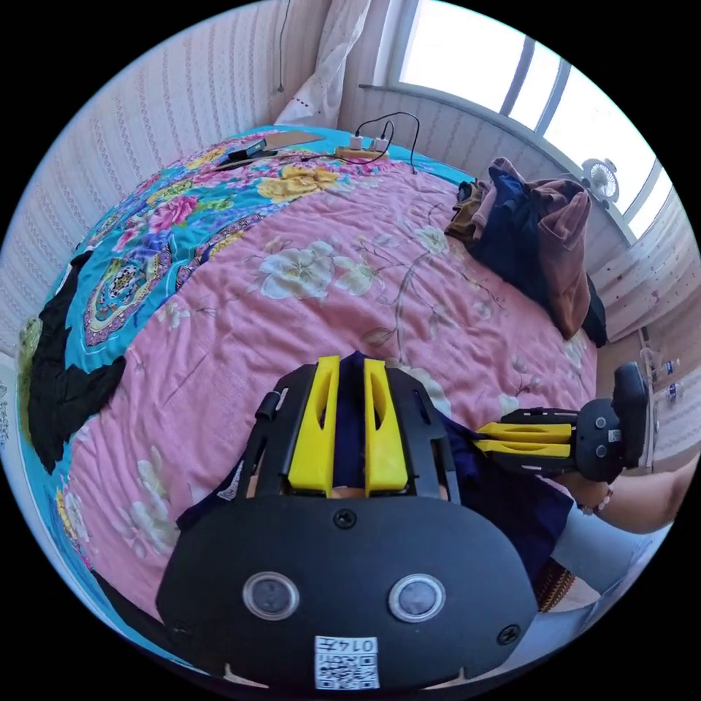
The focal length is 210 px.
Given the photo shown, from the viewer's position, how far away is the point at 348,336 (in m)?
0.271

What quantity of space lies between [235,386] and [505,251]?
1.800 ft

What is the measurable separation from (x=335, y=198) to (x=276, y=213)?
0.479 feet

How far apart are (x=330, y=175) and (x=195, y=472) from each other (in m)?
0.737

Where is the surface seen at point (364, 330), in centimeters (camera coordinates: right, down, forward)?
(1.5, -3.6, 27.4)

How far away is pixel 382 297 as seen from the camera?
290mm

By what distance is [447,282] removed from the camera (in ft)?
1.087

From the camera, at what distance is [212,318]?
0.826 ft

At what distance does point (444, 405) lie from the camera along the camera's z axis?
0.255 m

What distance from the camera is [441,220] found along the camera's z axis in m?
0.411

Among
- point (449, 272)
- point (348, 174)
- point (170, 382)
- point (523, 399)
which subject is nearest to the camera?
point (170, 382)

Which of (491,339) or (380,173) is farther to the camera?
(380,173)

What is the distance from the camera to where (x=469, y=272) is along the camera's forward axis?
359 millimetres

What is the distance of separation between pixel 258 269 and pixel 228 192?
0.390 metres

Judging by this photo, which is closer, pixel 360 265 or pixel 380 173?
pixel 360 265

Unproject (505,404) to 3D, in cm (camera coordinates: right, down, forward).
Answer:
(23.7, 7.2, 26.3)

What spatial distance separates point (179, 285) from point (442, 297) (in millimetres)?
468

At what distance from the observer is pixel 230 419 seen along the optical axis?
21.2 centimetres

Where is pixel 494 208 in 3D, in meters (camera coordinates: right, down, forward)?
(0.312, -0.328, 0.315)

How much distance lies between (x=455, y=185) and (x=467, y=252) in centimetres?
42.2

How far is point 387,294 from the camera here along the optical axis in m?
0.294

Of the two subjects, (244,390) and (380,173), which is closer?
(244,390)

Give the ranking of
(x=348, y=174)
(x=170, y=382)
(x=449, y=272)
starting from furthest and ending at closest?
(x=348, y=174)
(x=449, y=272)
(x=170, y=382)
